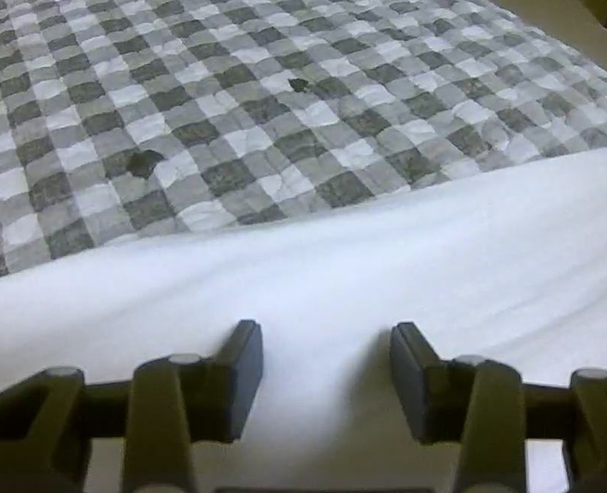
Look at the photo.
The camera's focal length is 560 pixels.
Q1. Who's farther from the camera here, the surface at (518, 106) or the surface at (163, 322)?
A1. That's the surface at (518, 106).

Q2. What's the camera depth reading for the surface at (399, 115)?
A2. 254 mm.

Q3. Depth of the surface at (152, 183) from the viewer?
A3. Approximately 220 mm.

Q4. What's the range from the camera to the surface at (376, 188)?
A4. Somewhere near 222 mm.

